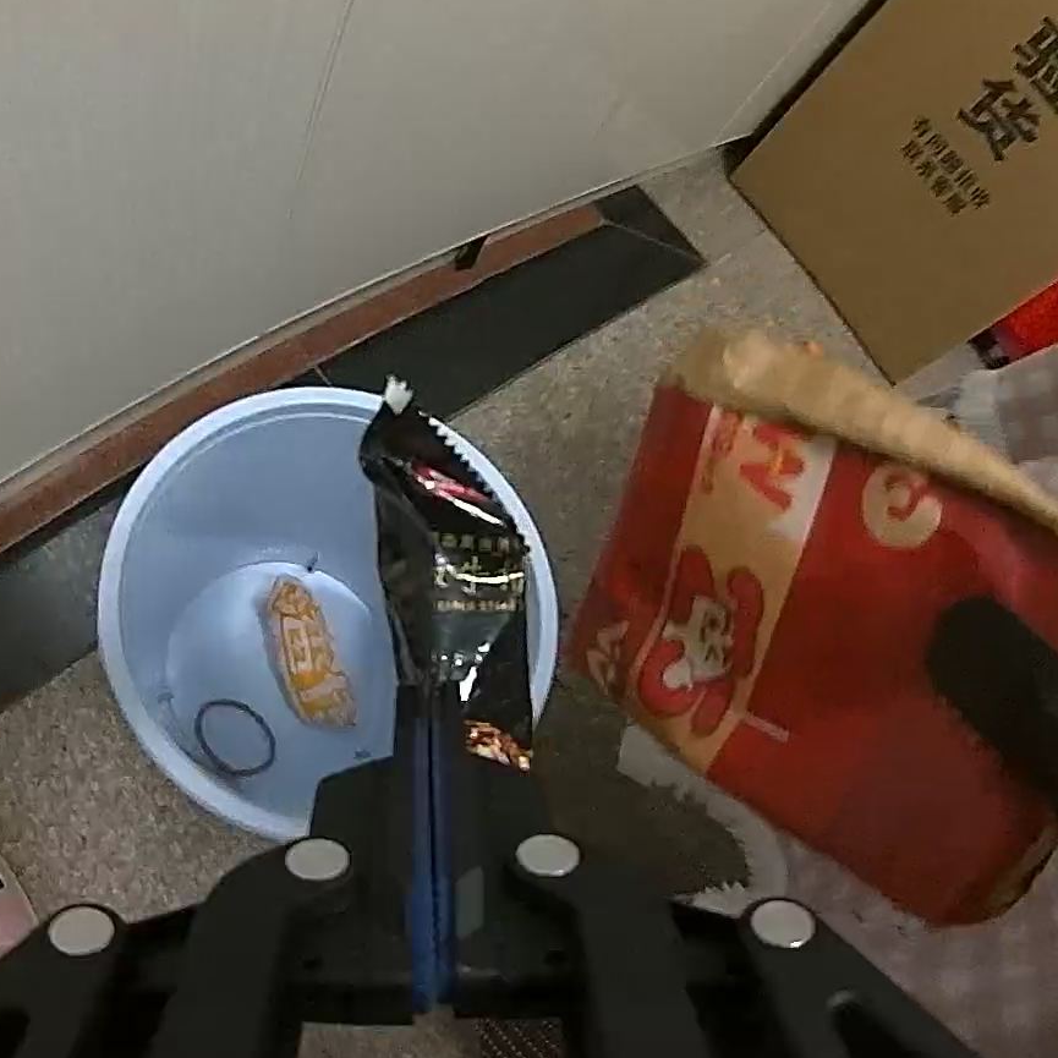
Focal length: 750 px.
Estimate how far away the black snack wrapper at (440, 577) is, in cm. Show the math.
Actual span ≈ 2.5 cm
Edges: (384, 588), (526, 562)
Apparent span = √((526 − 384)² + (588 − 562)²) = 144 px
Distance = focal length × actual span ÷ apparent span = 750 × 2.5 ÷ 144 = 13.0 cm
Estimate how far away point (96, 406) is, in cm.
54.4
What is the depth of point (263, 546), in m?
0.587
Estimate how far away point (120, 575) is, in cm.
35.7
